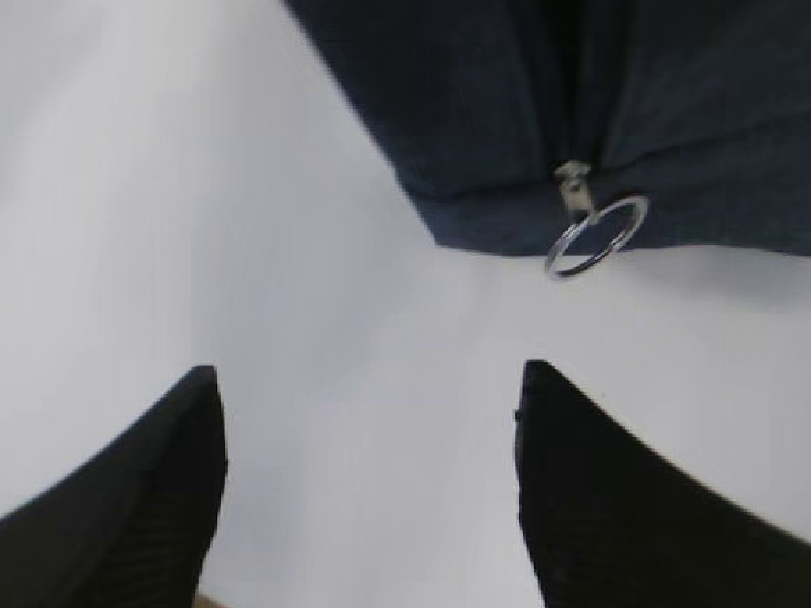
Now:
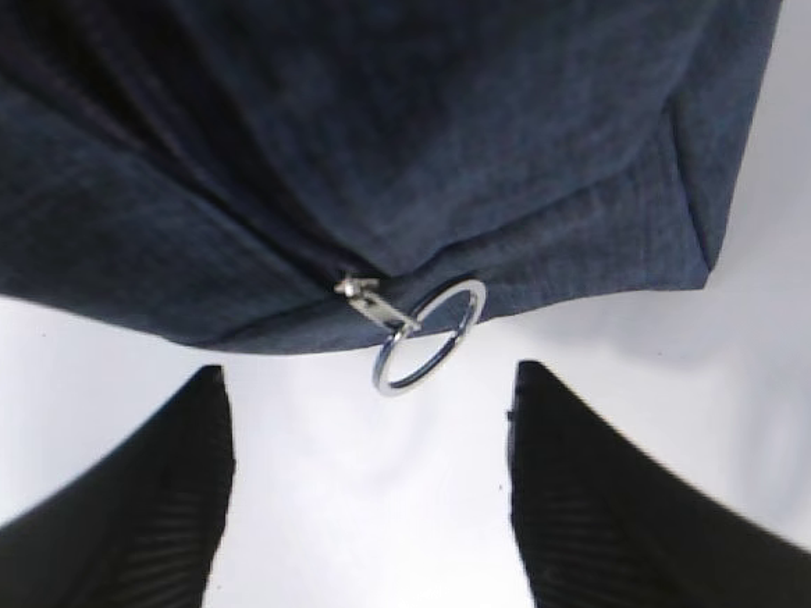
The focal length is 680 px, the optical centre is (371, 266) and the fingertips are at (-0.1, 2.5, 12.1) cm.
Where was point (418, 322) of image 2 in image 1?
[597, 218]
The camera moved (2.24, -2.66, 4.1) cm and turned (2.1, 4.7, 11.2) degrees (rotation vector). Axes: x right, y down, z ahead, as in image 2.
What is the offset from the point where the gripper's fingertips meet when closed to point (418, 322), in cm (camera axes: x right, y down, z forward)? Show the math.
Same point in image 1: (597, 218)
Lens distortion: small
Corrected for the turn = (597, 218) rotated by (-2.1, -4.7, -11.2) degrees = (526, 207)
Shift in y = 207 - 322 = -115 px
Pixels from centre = 207 - 266 = -59 px
Depth = (focal length * move down - pixels from centre * move ahead) / shift = (680 * (-2.66) - (-59) * 4.1) / (-115) = (-1808.8 - (-241.9)) / (-115) = -1566.9 / (-115) = 13.6 cm
Right of the camera = (x - centre x) * depth / focal length = (418 - 371) * 13.6 / 680 = 0.9 cm
Down from the camera = (y - centre y) * depth / focal length = (322 - 266) * 13.6 / 680 = 1.1 cm
From the fingertips = (right, down, depth) - fingertips = (0.9, 1.1, 13.6) - (-0.1, 2.5, 12.1) = (1.0, -1.4, 1.5) cm
Would closing now pinch that exact spot? no
